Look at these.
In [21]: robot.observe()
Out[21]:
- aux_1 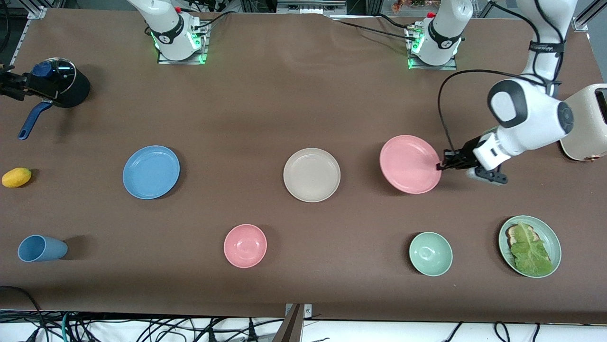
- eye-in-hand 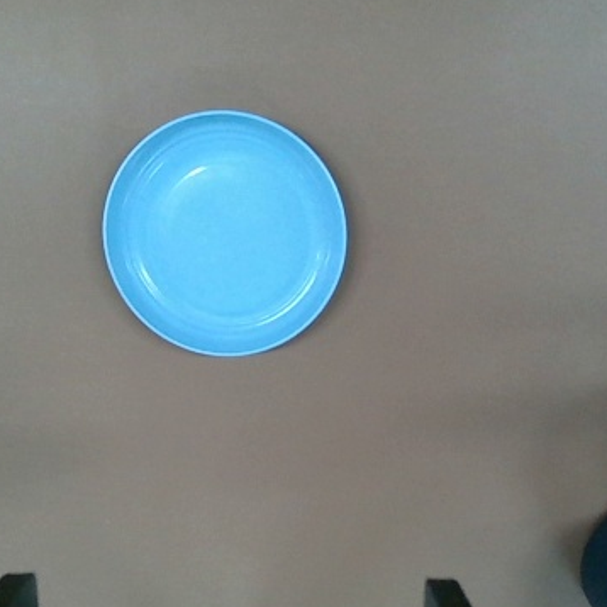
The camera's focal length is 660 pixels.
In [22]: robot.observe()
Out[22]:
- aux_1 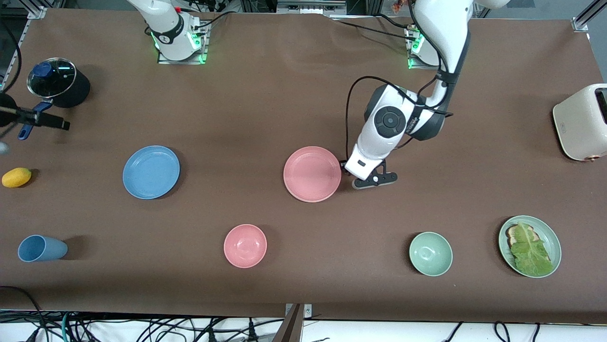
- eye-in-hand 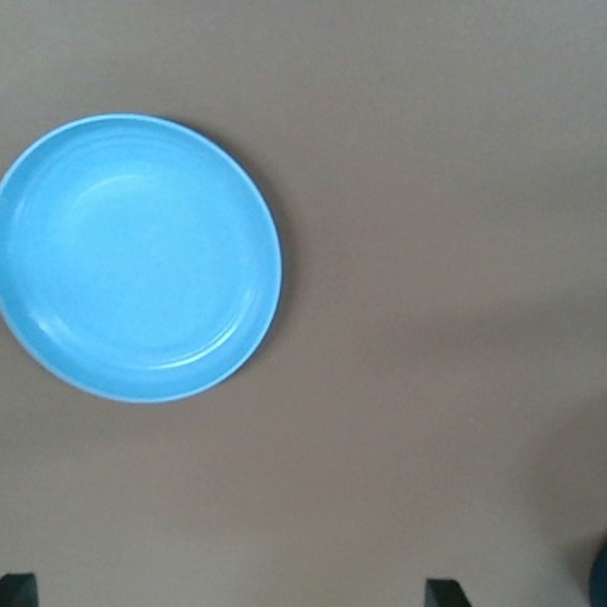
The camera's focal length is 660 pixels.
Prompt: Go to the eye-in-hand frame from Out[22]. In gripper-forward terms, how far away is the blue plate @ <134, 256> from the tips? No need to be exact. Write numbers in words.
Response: Three hundred four millimetres

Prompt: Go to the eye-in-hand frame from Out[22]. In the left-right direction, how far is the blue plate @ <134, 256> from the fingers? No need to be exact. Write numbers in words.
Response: Eighty-seven millimetres to the left

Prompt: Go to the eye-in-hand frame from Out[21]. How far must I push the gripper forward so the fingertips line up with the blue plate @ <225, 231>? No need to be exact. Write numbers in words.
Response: Four hundred one millimetres

